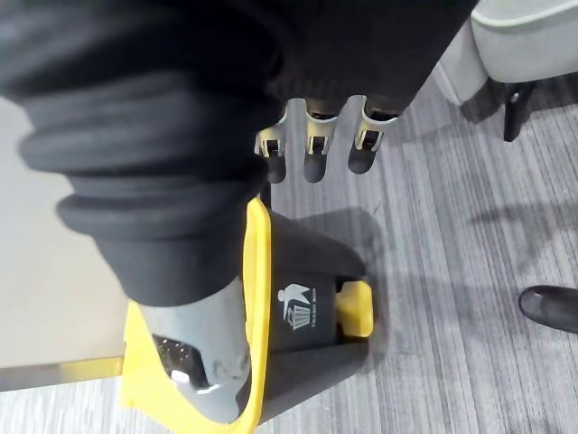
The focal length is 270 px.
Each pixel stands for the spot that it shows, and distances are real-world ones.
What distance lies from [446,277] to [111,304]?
2.194ft

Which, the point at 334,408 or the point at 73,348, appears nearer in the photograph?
the point at 73,348

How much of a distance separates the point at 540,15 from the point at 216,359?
0.41 meters

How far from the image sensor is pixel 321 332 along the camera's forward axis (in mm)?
481

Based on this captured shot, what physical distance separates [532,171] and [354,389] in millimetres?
588

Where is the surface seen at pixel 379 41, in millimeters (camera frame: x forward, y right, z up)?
(71, 26, 48)

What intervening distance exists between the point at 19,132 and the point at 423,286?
83.8 cm

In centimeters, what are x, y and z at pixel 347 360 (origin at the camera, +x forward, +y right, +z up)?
(54.2, 13.1, -26.6)

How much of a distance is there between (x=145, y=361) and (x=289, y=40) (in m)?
0.51

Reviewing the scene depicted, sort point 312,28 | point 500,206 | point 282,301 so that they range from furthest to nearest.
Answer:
point 500,206 > point 282,301 > point 312,28

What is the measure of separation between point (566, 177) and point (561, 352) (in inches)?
12.03

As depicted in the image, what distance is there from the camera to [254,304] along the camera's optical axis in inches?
13.24

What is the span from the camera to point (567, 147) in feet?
1.62

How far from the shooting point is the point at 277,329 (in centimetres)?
37.6

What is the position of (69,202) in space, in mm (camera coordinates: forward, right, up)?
(50, -39, 4)

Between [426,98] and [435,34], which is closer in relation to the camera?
[435,34]

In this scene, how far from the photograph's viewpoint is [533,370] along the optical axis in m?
0.46

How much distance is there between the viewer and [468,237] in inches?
22.09

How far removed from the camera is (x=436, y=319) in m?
0.56

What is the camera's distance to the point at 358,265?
26.45 inches

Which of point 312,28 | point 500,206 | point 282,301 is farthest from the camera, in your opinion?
point 500,206

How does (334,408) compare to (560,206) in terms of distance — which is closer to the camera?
(560,206)

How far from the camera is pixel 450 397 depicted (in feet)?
1.71
